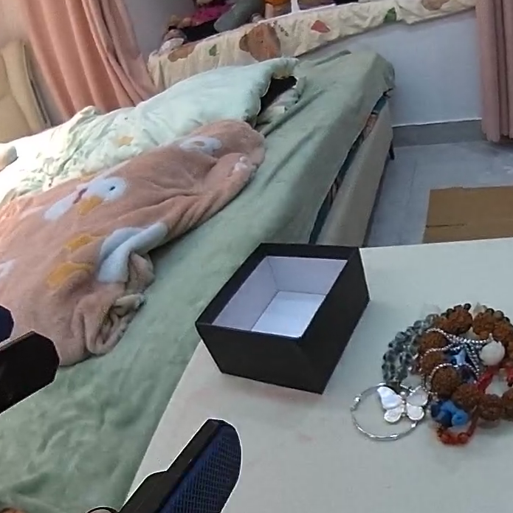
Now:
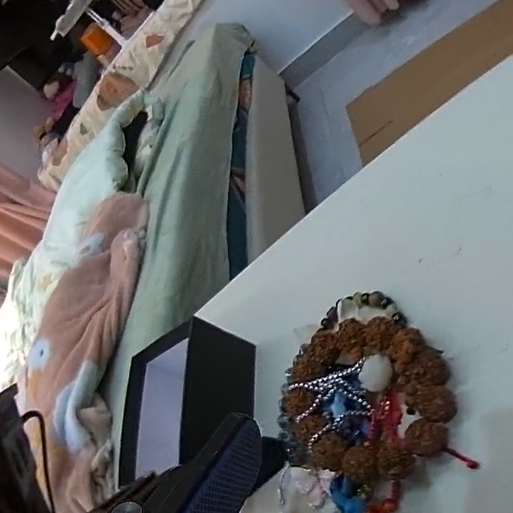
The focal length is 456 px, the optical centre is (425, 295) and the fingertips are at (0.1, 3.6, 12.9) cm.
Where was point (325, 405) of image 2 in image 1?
[451, 352]
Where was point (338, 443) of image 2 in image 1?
[457, 377]
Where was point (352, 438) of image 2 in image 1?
[465, 380]
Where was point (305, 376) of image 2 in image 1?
[445, 329]
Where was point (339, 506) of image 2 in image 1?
[438, 418]
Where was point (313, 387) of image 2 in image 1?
[448, 338]
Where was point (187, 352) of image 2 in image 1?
[341, 271]
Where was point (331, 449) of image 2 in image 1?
[452, 377]
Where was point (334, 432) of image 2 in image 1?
[454, 370]
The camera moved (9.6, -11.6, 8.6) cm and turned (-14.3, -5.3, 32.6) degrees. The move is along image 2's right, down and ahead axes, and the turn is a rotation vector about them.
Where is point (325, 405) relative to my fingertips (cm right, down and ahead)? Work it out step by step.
Match in image 1: (451, 352)
Lens distortion: small
Without the rotation = (451, 352) rotated by (14.3, 5.3, -32.6) degrees = (487, 208)
Disparity in y = 208 - 405 = -197 px
Pixels from centre = 208 - 295 = -87 px
Depth = (focal length * move down - pixels from centre * move ahead) / disparity = (456 * (-11.6) - (-87) * 8.6) / (-197) = (-5289.6 - (-748.2)) / (-197) = -4541.4 / (-197) = 23.1 cm
Right of the camera: about -5.3 cm
Down from the camera: about 5.8 cm
From the fingertips = (right, down, depth) - fingertips = (-5.3, 5.8, 23.1) - (0.1, 3.6, 12.9) = (-5.4, 2.2, 10.2) cm
Between the fingers? no
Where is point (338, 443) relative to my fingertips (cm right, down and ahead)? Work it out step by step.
Match in image 1: (457, 377)
Lens distortion: small
Without the rotation = (457, 377) rotated by (14.3, 5.3, -32.6) degrees = (505, 226)
Disparity in y = 226 - 443 = -217 px
Pixels from centre = 226 - 295 = -69 px
Depth = (focal length * move down - pixels from centre * move ahead) / disparity = (456 * (-11.6) - (-69) * 8.6) / (-217) = (-5289.6 - (-593.4)) / (-217) = -4696.2 / (-217) = 21.6 cm
Right of the camera: about -4.4 cm
Down from the camera: about 7.4 cm
From the fingertips = (right, down, depth) - fingertips = (-4.4, 7.4, 21.6) - (0.1, 3.6, 12.9) = (-4.5, 3.8, 8.7) cm
Between the fingers? no
